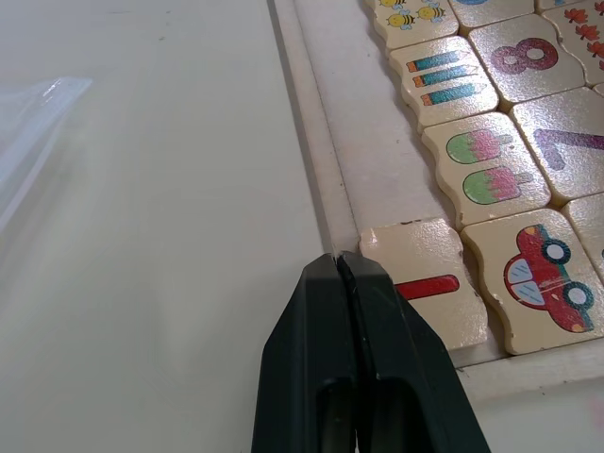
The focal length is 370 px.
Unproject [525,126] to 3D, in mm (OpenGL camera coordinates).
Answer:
(69, 31, -115)

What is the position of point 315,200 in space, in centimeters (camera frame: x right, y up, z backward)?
(0.4, 0.8, -11.9)

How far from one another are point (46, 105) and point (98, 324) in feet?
0.332

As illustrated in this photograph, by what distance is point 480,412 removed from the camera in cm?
9.0

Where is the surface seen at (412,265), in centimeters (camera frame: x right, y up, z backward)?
(3.0, -1.1, -10.2)

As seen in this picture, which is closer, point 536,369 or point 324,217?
point 536,369

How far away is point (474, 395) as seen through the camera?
0.298 feet

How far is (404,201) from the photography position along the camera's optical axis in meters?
0.113

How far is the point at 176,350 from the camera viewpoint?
0.107m

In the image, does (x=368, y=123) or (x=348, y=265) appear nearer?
(x=348, y=265)

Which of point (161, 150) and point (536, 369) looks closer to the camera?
point (536, 369)

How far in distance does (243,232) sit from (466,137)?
0.251 feet

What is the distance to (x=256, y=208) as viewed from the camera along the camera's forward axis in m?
0.122

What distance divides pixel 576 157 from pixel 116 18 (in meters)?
0.196

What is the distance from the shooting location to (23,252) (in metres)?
0.128

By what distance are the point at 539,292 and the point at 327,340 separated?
2.52 inches

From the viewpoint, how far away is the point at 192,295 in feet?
0.371

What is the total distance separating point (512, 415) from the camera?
0.292 feet

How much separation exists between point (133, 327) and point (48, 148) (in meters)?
0.085

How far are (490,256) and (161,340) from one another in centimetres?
9.6

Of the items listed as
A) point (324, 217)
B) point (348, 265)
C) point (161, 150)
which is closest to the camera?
point (348, 265)

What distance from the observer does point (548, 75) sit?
0.398 feet

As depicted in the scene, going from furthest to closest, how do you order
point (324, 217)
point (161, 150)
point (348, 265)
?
point (161, 150) → point (324, 217) → point (348, 265)
